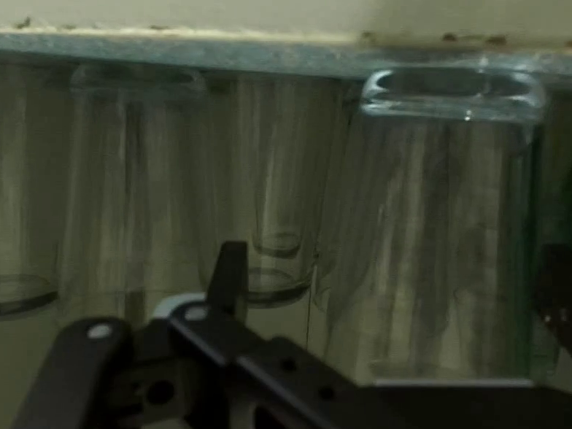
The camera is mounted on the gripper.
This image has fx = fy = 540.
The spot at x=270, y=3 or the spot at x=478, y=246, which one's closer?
The spot at x=270, y=3.
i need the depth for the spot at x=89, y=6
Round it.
Approx. 14 cm.
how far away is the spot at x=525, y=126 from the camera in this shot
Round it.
Approx. 19 cm.
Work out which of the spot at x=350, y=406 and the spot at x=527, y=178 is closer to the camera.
The spot at x=350, y=406.
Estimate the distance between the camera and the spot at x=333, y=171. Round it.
Approx. 35 cm.
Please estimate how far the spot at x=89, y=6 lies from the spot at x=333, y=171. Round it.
Approx. 22 cm.
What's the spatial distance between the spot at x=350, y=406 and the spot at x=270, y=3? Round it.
Approx. 9 cm.
